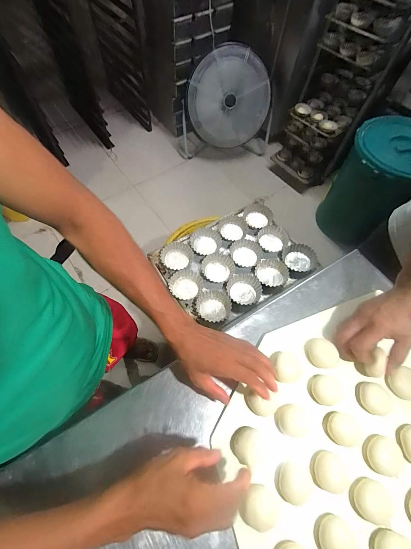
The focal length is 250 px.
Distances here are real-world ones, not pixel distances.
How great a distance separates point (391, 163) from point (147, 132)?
150.5 centimetres

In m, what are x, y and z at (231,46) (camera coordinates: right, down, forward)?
(0.131, -1.208, 1.384)

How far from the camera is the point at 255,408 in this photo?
40.4 centimetres

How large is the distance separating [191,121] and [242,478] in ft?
6.202

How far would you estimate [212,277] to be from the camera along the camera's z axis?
80.4 centimetres

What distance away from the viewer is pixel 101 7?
154.2 centimetres

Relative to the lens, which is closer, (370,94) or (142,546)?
(142,546)

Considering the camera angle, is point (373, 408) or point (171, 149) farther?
point (171, 149)

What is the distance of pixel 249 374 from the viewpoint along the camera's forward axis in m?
0.364

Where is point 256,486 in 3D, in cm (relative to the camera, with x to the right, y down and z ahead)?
(7.0, 30.2, 35.8)

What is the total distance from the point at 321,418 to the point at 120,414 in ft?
1.054

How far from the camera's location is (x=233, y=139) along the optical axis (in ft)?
5.442

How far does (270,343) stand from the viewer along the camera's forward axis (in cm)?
46.9

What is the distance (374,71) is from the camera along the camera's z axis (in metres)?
1.366

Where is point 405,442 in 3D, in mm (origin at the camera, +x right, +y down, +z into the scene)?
(303, 257, 398)

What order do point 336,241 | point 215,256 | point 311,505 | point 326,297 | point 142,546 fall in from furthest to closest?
point 336,241, point 215,256, point 326,297, point 311,505, point 142,546

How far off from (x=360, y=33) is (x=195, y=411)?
1651 millimetres

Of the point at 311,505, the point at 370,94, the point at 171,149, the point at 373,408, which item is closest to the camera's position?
the point at 311,505

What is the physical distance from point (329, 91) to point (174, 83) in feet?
3.024

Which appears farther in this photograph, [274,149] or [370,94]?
[274,149]

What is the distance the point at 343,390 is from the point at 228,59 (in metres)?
1.693

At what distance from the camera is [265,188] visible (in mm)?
1911

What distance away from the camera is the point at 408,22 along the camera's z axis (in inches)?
43.43
